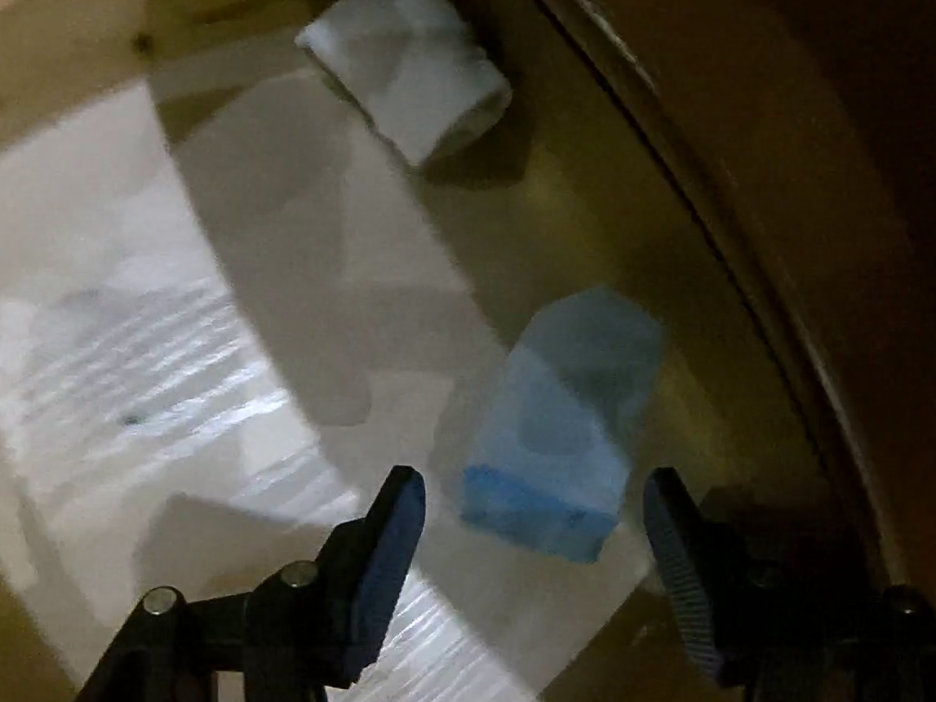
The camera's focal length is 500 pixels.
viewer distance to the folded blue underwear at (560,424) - 16.6 cm
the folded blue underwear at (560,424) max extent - 9.8 cm
